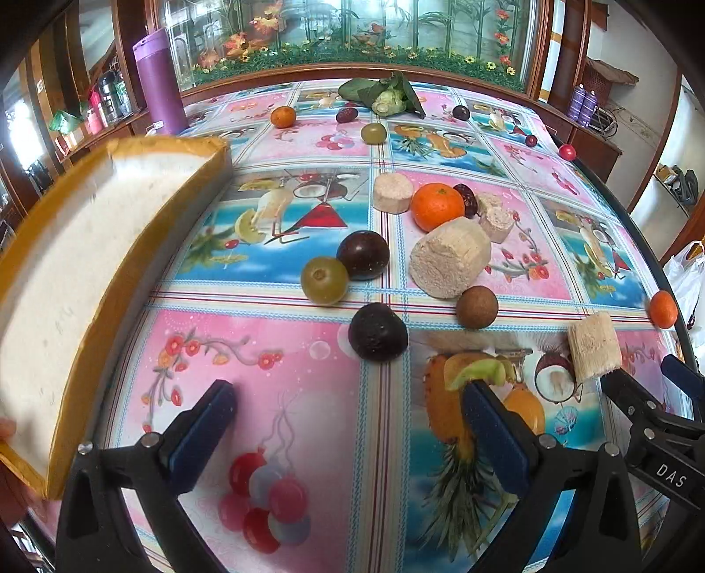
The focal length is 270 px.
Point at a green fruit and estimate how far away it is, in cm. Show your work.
Location: (324, 281)
Edges: (324, 256), (324, 306)
Size in pixels = 306 - 256 = 50 px
Real size ~ 2.3 cm
Distance from the camera = focal length * real size / size in pixels = 270 * 2.3 / 50 = 12.4 cm
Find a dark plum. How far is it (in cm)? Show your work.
Location: (378, 326)
Edges: (356, 312), (398, 357)
Size in pixels = sqrt((398 - 356)**2 + (357 - 312)**2) = 62 px
Real size ~ 2.6 cm
Distance from the camera = focal length * real size / size in pixels = 270 * 2.6 / 62 = 11.3 cm
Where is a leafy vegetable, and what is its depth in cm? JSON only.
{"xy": [388, 95], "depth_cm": 27.6}
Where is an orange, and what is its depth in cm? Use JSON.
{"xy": [437, 207], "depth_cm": 14.9}
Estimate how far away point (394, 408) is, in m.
0.11
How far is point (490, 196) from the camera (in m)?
0.17
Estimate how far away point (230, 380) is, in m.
0.11
